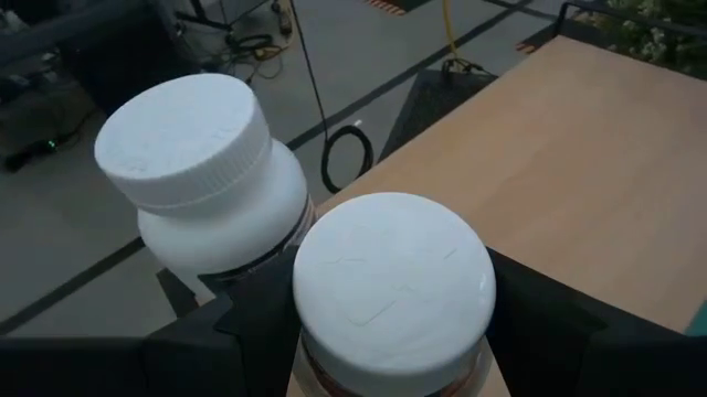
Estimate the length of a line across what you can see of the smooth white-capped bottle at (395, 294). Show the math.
Actual size ≈ 4.5 cm
Opposite edges: (293, 294), (495, 294)
Size in pixels = 495 − 293 = 202 px
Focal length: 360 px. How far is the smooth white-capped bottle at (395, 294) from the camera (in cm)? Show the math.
Depth = focal length × actual size ÷ size in pixels = 360 × 4.5 ÷ 202 = 8.0 cm
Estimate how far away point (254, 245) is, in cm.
11.5
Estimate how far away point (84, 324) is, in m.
1.348
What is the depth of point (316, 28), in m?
2.559
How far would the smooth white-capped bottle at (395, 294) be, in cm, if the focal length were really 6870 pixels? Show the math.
Depth = focal length × actual size ÷ size in pixels = 6870 × 4.5 ÷ 202 = 153.0 cm
